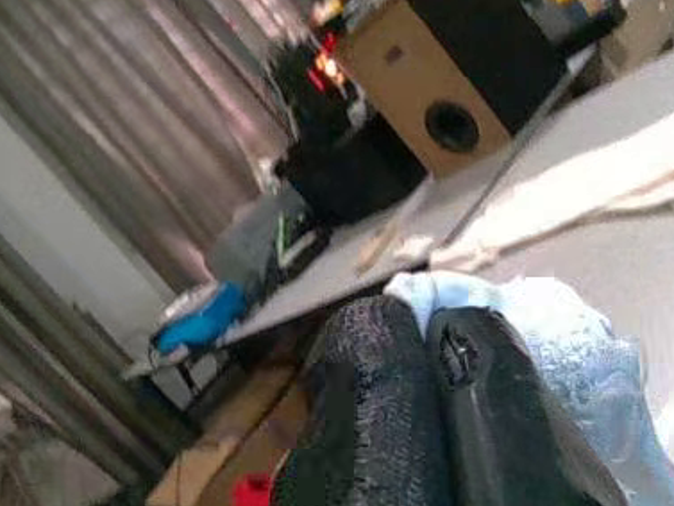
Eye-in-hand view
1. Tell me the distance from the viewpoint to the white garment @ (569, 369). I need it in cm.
10.4
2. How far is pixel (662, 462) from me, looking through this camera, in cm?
11.1
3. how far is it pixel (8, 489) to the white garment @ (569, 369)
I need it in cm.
130.9
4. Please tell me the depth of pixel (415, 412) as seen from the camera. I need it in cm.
6.9
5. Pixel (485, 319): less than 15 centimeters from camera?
yep
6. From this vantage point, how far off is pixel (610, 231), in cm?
69.9
